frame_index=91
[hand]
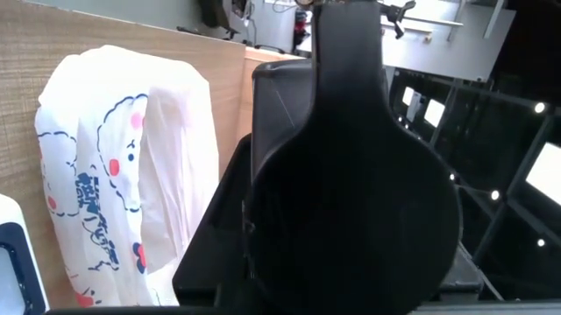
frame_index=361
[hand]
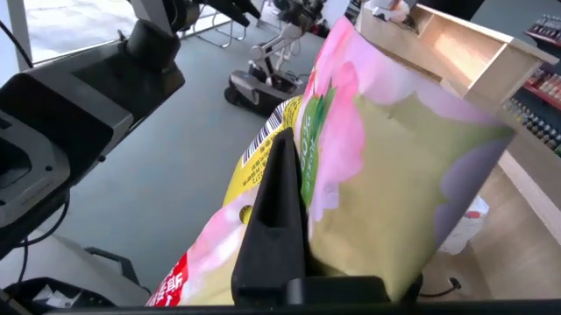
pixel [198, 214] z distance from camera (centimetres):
134
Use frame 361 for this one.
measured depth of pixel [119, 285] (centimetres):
84
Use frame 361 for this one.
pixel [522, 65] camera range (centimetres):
85
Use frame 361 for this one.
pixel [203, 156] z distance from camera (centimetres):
165
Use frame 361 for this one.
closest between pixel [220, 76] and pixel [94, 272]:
pixel [94, 272]
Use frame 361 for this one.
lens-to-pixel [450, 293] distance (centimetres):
57
